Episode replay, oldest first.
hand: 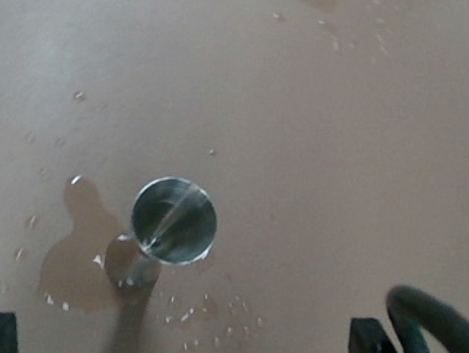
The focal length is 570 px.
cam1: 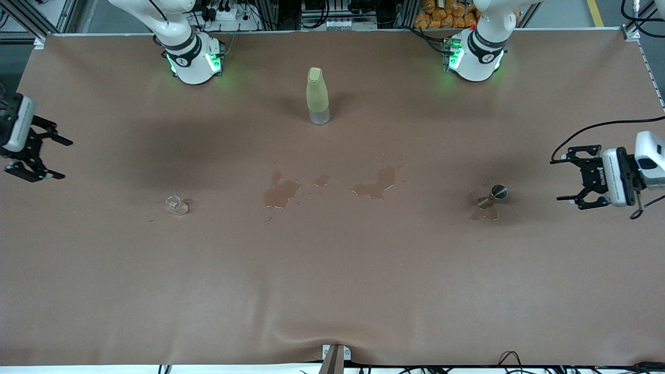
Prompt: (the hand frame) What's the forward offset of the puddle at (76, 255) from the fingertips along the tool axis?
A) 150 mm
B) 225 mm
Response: B

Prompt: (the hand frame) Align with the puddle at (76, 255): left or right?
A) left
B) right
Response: A

